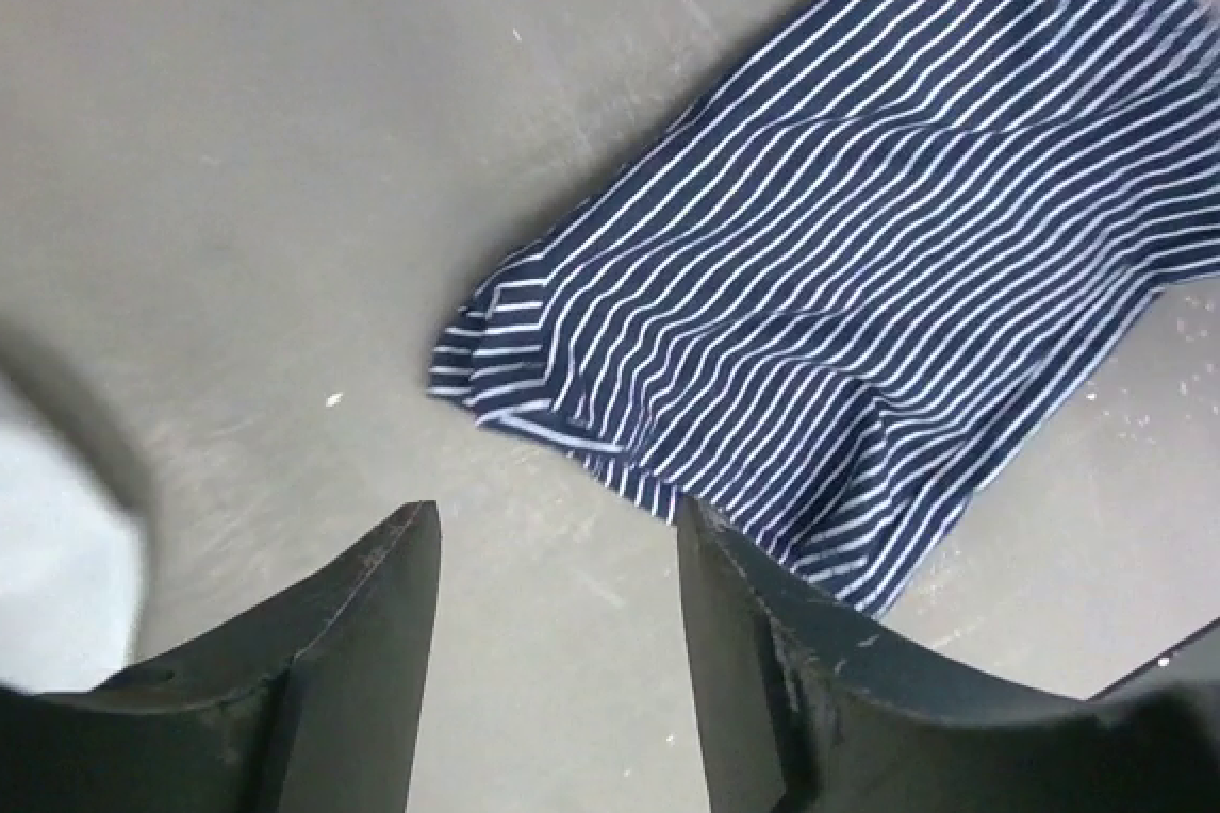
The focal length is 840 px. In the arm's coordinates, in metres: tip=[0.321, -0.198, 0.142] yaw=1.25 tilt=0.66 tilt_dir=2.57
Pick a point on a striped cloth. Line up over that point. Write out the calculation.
Striped cloth: pixel (816, 318)
Going straight down, the gripper lands at: (491, 400)
Error right in the image ≈ 0.109 m
Error up in the image ≈ 0.020 m
Image right, in the arm's axes = (cos(yaw), sin(yaw)) = (cos(1.25), sin(1.25)) = (0.315, 0.949)
Image up, in the arm's axes = (-sin(yaw), cos(yaw)) = (-0.949, 0.315)
Move = error right × image right + error up × image up = 0.109 × (0.315, 0.949) + 0.020 × (-0.949, 0.315) = (0.015, 0.110) m
Goal = tip + move = (0.321, -0.198) + (0.015, 0.110) = (0.336, -0.088) m
Distance to move = √(0.015² + 0.110²) = 0.111 m
Already lined up (within 0.02 m)? 0.111 ≥ 0.02, so no
